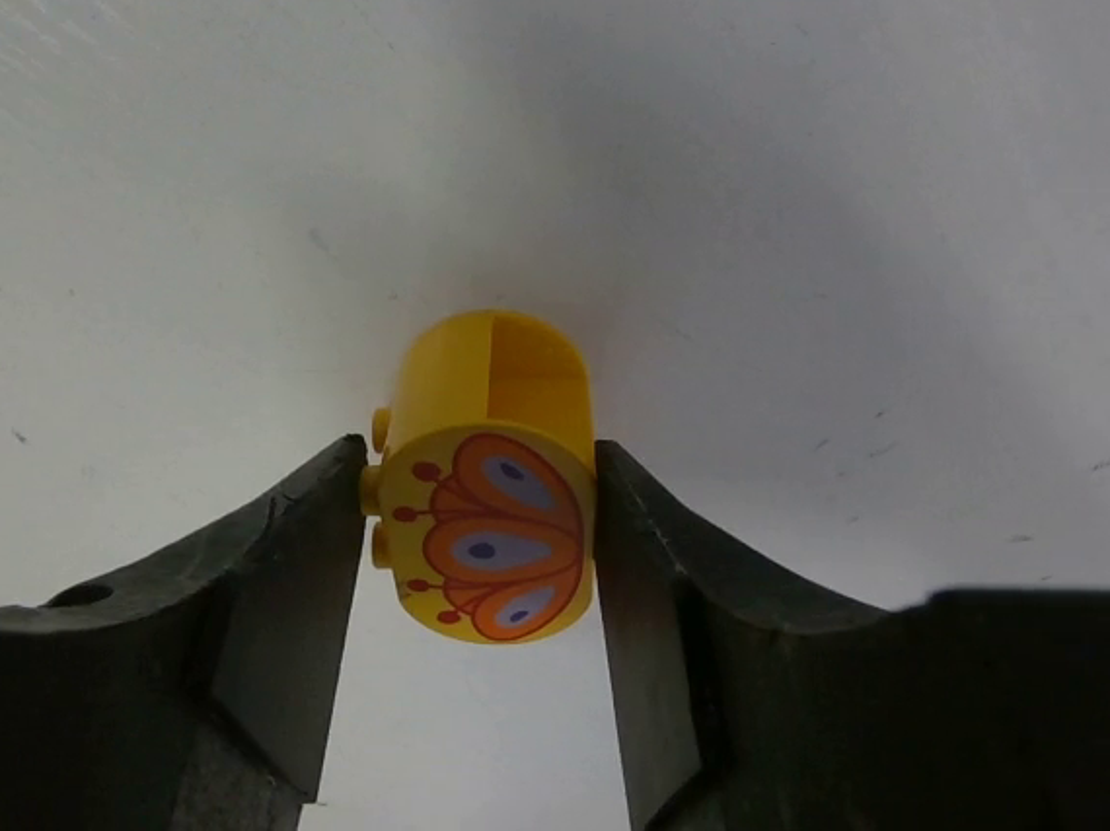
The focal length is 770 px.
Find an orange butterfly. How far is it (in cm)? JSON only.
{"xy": [503, 543], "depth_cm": 13.4}
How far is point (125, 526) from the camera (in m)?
0.19
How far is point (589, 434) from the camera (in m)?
0.14
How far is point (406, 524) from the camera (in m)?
0.13
